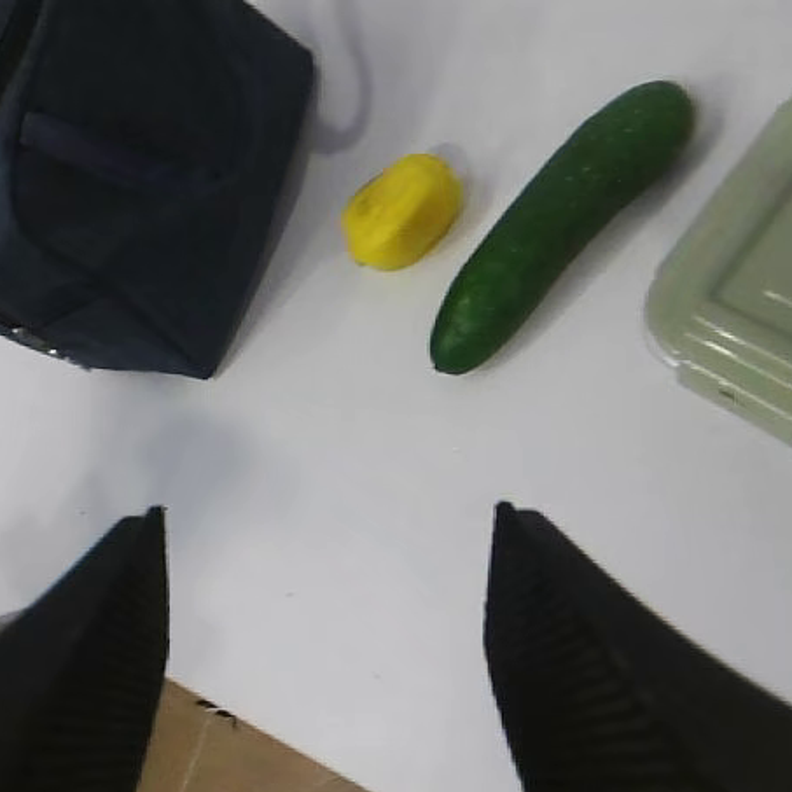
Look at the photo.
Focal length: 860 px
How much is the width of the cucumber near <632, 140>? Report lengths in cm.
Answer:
3.8
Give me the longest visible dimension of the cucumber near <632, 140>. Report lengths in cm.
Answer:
16.9
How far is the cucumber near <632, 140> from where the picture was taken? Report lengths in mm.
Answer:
393
